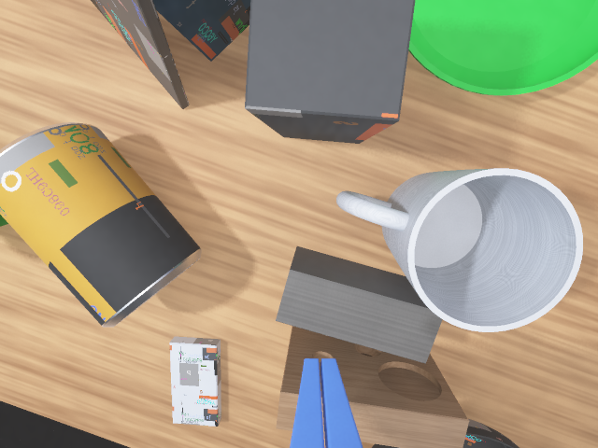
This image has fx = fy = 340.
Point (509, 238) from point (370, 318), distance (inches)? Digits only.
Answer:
3.8
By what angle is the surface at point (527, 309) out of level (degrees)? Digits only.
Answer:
89
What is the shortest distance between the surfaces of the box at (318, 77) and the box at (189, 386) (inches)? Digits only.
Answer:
6.4
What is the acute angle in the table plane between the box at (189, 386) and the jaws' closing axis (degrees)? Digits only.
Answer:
89
